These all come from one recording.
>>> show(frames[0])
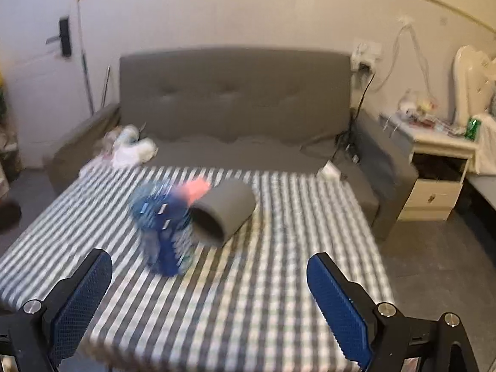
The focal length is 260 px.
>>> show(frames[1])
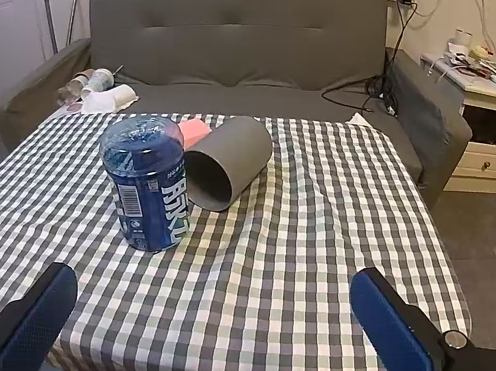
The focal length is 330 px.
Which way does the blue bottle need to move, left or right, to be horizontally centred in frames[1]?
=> Right.
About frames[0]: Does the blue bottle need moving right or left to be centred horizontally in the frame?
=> Right.
